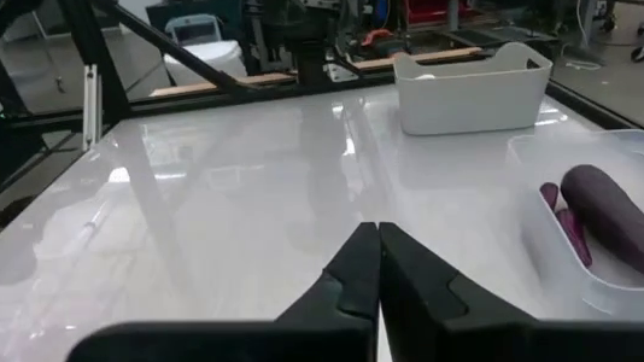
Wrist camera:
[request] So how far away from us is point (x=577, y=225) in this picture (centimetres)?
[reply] 30.8
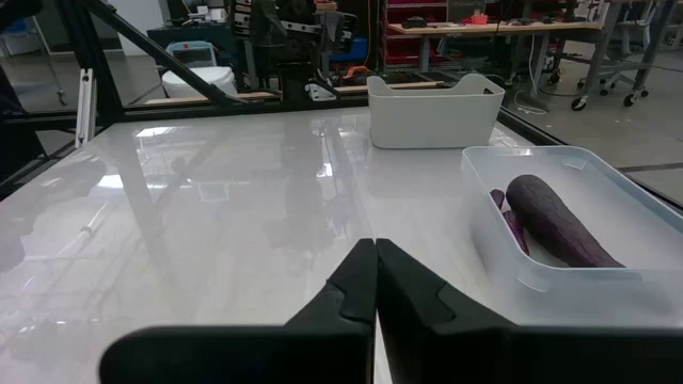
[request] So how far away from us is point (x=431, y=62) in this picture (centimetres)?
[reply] 358.6
